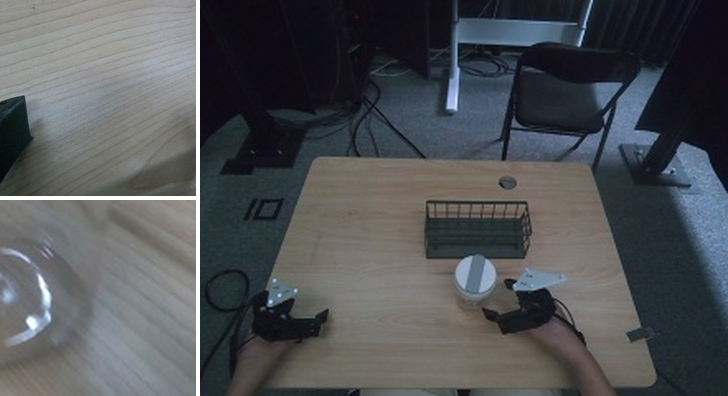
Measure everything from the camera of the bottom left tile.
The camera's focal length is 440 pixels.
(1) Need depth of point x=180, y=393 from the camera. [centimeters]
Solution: Close to 14.1 centimeters.
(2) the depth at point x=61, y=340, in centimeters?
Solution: 14.4 centimeters from the camera.
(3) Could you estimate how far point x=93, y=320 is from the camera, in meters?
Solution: That's 0.152 meters.
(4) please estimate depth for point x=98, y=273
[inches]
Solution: 6.1 inches or so.
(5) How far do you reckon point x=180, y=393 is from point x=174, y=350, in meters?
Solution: That's roughly 0.014 meters.
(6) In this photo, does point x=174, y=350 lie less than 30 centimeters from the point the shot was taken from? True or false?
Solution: true
